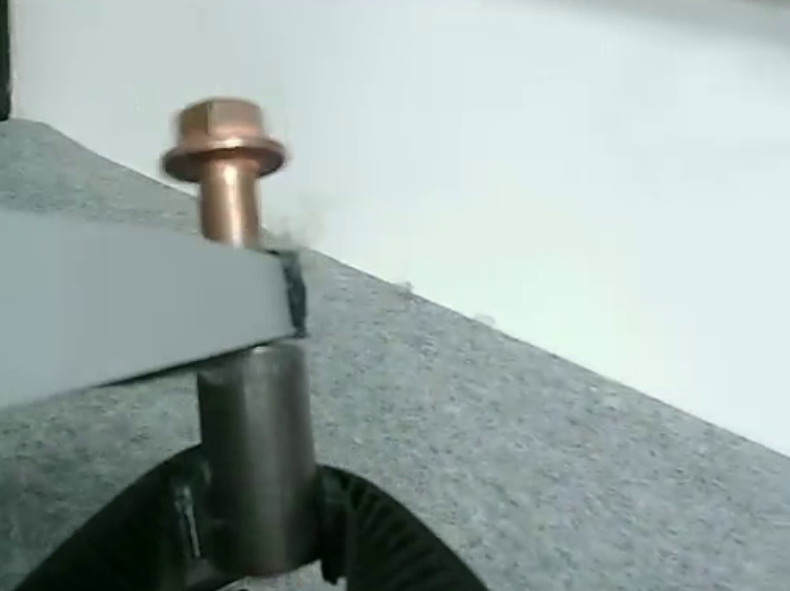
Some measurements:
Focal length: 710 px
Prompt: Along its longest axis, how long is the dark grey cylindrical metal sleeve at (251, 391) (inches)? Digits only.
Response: 1.3

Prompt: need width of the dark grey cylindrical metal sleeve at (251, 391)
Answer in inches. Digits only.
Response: 0.7

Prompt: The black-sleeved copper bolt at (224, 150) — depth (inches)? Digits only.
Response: 4.6

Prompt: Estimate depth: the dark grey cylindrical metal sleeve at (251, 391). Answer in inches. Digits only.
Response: 4.2

